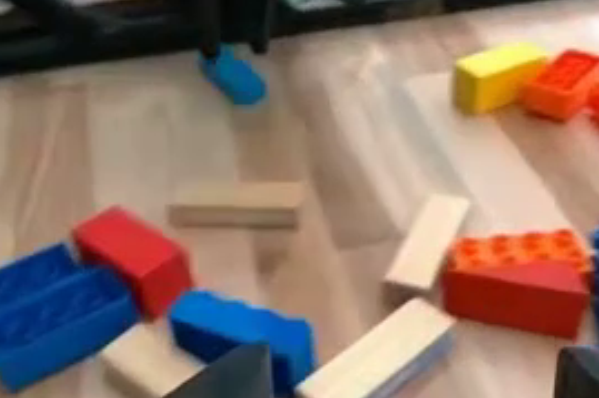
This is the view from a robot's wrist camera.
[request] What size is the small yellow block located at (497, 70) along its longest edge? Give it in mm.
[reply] 68
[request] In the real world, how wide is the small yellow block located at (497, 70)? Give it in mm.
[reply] 40
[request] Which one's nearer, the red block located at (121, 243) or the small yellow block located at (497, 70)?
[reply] red block
